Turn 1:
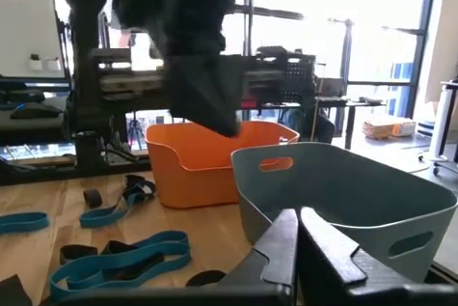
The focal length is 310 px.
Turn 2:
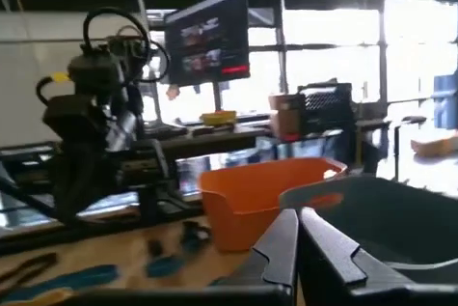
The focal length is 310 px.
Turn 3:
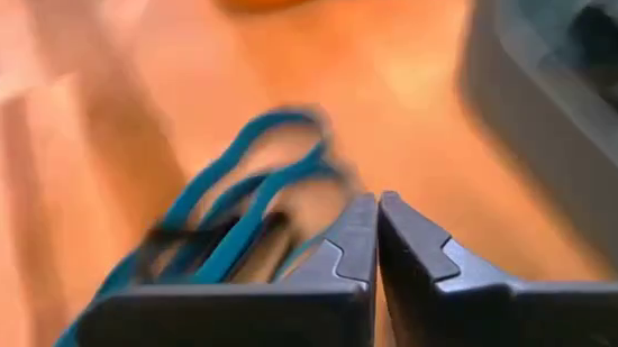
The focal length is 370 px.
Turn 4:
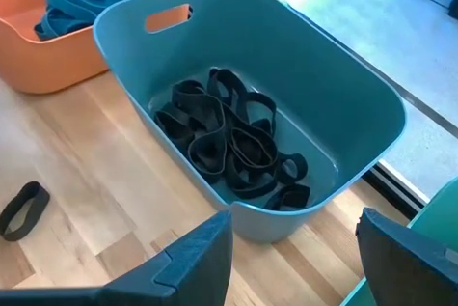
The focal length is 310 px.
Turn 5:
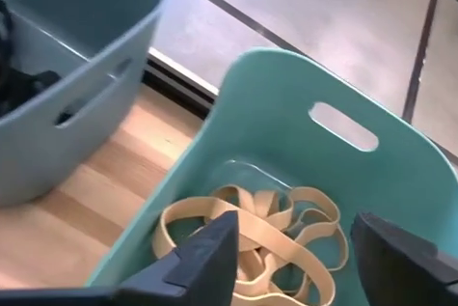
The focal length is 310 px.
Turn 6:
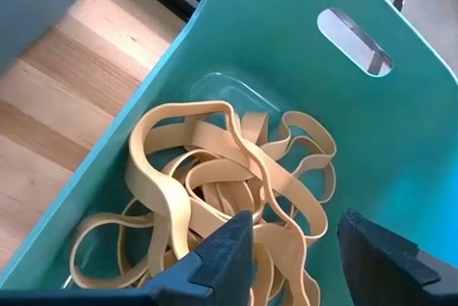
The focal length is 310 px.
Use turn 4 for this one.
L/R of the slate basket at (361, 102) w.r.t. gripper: Right
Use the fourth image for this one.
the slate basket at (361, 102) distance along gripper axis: 231 mm
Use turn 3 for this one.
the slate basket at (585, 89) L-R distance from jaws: Right 136 mm
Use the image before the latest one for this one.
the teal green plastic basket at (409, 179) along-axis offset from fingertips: 129 mm
